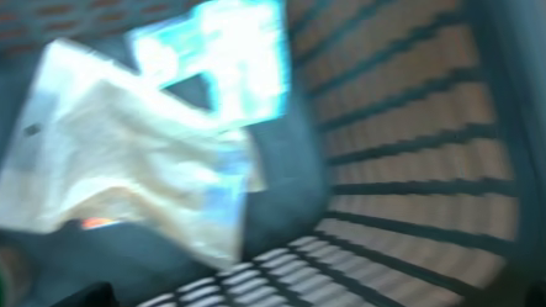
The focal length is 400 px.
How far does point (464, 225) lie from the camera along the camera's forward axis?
9.93 inches

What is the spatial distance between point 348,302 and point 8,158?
298mm

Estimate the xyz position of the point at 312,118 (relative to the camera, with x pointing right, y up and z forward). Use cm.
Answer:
(4.1, 3.6, 41.4)

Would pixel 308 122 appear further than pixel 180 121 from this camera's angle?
Yes

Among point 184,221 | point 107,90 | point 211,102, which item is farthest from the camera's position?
point 211,102

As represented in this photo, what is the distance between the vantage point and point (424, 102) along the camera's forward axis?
26.8 cm

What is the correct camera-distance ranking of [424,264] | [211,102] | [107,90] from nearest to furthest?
[424,264]
[107,90]
[211,102]

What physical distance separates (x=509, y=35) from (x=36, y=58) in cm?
35.4

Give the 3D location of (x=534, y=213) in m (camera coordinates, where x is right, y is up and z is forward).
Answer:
(0.141, -0.033, 0.206)

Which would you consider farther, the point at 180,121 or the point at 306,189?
the point at 306,189

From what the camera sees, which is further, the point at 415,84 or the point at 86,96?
the point at 86,96

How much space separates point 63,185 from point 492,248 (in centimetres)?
31.2

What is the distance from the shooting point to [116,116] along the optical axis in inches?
13.81

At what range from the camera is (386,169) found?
0.327 m

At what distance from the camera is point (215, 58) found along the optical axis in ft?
1.231

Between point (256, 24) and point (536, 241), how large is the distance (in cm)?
28.7

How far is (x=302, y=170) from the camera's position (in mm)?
415

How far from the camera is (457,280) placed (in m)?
0.223

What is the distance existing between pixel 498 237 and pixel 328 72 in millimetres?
205

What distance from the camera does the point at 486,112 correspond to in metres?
0.224

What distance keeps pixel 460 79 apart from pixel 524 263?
0.110m

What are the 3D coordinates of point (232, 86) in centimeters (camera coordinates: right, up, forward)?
(-3.7, 6.2, 37.8)

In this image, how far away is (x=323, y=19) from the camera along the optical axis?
1.137ft
